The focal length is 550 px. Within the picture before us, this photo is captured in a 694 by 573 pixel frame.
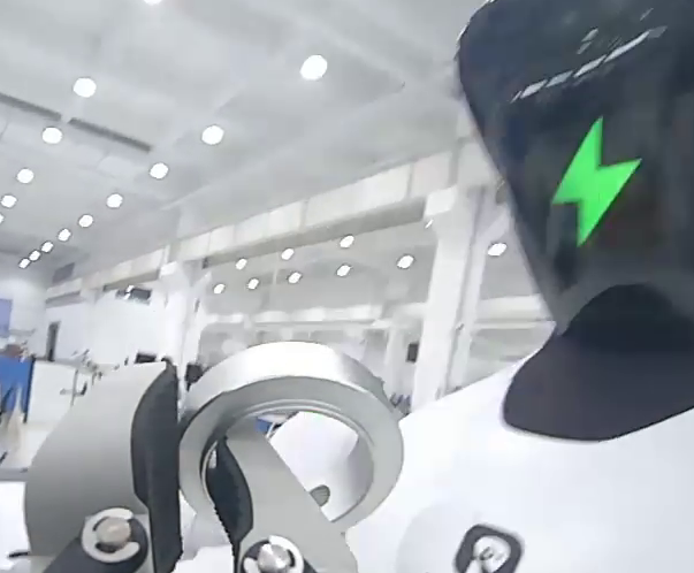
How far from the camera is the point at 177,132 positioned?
7048 mm

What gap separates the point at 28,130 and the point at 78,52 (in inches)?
70.16

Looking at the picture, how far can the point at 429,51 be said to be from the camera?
585.4 cm

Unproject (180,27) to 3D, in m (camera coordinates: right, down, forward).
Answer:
(-1.582, -2.471, 5.619)

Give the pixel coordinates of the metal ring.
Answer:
[281,375]

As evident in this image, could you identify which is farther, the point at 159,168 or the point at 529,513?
the point at 159,168

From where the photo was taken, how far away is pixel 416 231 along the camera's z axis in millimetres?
7740

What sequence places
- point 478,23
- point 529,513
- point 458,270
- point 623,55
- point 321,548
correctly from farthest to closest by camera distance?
point 458,270 → point 478,23 → point 623,55 → point 529,513 → point 321,548

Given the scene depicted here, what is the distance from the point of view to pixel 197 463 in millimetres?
113

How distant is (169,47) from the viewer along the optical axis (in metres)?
5.875

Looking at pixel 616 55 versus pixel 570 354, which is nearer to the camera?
pixel 616 55

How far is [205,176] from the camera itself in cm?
791.5

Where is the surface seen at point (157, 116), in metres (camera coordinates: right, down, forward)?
(-2.235, -2.051, 6.804)

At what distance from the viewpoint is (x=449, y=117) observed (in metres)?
6.803

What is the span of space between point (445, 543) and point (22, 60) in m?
7.180

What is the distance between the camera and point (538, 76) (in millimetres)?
363

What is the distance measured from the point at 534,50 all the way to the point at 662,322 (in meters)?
0.166

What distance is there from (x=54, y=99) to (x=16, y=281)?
2365 millimetres
